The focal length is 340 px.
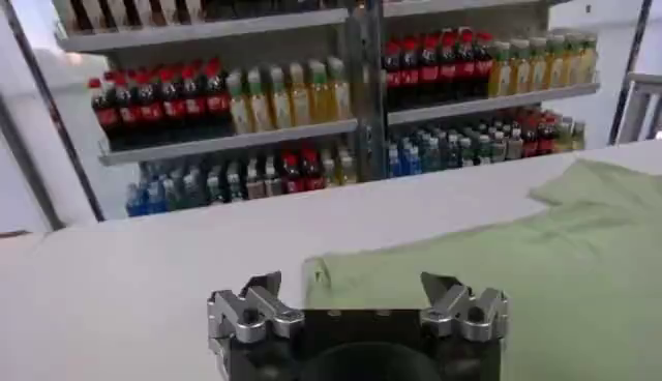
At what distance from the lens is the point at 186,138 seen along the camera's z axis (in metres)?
1.158

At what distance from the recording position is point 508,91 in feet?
4.279

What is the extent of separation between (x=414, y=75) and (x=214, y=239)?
102.6cm

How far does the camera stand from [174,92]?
111.7 cm

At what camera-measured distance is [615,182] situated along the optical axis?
488mm

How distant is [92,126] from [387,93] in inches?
50.39

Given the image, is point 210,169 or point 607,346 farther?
point 210,169

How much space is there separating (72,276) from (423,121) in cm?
137.8

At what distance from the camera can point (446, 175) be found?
56.4 centimetres

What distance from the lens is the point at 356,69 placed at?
113.5 centimetres

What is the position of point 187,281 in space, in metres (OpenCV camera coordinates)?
(-0.159, 0.095, 0.376)

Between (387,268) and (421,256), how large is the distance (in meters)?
0.043

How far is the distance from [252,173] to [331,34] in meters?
0.647

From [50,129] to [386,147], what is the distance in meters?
1.616

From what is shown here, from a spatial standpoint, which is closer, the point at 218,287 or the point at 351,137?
the point at 218,287

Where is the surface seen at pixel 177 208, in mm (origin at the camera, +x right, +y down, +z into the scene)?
(-565, 50, 1245)

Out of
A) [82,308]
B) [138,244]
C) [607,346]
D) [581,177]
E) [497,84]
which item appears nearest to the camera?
[607,346]

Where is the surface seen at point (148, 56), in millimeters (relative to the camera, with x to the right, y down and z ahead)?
(-716, -540, 1320)

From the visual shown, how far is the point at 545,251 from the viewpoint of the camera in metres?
0.365

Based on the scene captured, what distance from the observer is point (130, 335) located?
0.310 metres

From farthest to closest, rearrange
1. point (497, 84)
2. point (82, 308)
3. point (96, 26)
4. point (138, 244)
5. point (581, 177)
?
point (497, 84), point (96, 26), point (581, 177), point (138, 244), point (82, 308)

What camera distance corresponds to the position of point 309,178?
1300 millimetres

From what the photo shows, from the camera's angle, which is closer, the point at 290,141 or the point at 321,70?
the point at 321,70
